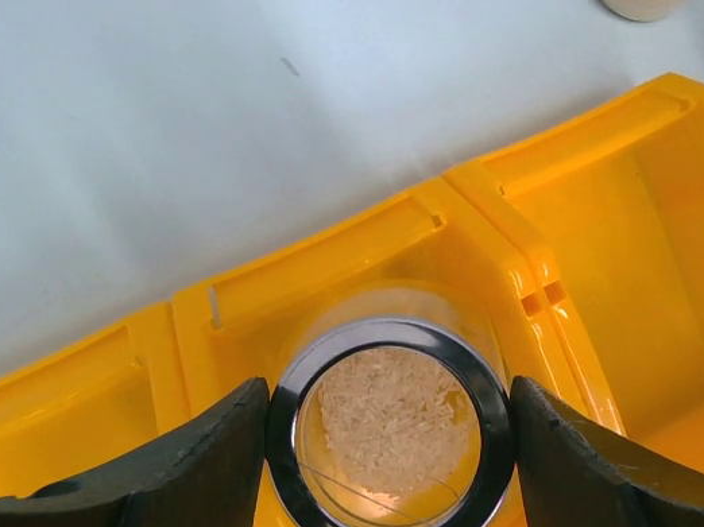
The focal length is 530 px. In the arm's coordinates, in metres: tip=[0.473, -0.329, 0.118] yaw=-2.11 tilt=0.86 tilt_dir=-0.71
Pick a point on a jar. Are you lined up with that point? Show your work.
Jar: pixel (389, 445)
Going straight down, the gripper lands at: (391, 390)
Offset right in the picture ≈ -0.005 m
Offset up in the picture ≈ -0.009 m
Picture right, in the arm's axes = (cos(yaw), sin(yaw)) = (cos(-2.11), sin(-2.11)) = (-0.513, -0.858)
Picture up, in the arm's axes = (-sin(yaw), cos(yaw)) = (0.858, -0.513)
Move = offset right * picture right + offset up * picture up = -0.005 * (-0.513, -0.858) + (-0.009) * (0.858, -0.513) = (-0.005, 0.009) m
New position = tip + move = (0.473, -0.329) + (-0.005, 0.009) = (0.468, -0.320) m
Distance to move = sqrt((-0.005)^2 + 0.009^2) = 0.010 m
Lined up (within 0.02 m)? 0.010 < 0.02, so yes
